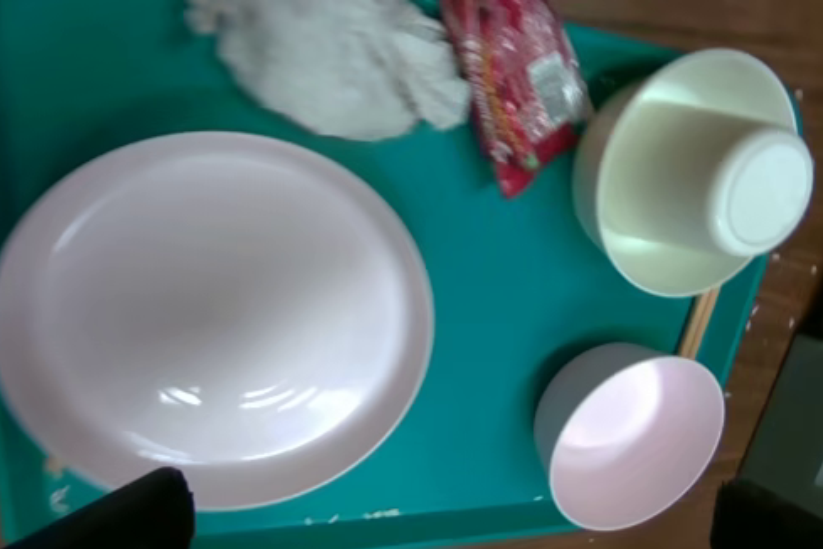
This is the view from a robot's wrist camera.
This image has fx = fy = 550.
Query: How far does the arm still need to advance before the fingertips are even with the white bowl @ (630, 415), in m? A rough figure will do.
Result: 0.23 metres.
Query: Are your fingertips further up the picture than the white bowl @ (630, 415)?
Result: No.
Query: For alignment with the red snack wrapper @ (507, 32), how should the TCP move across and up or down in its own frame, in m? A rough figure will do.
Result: The sideways and vertical offset from the gripper's axis to the red snack wrapper @ (507, 32) is 0.02 metres right and 0.07 metres up.
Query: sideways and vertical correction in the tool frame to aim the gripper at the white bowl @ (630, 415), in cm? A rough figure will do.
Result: To center the white bowl @ (630, 415) on the tool axis, the gripper moves 12 centimetres right and 16 centimetres down.
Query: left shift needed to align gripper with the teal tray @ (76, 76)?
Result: Yes.
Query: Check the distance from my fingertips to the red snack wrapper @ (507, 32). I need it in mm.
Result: Around 211 millimetres to the red snack wrapper @ (507, 32).
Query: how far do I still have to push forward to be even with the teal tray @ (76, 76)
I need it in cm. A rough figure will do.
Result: Roughly 16 centimetres ahead of the tips.
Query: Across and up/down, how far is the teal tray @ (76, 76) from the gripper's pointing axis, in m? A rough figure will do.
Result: To center the teal tray @ (76, 76) on the tool axis, the gripper moves 0.15 metres left and 0.06 metres up.
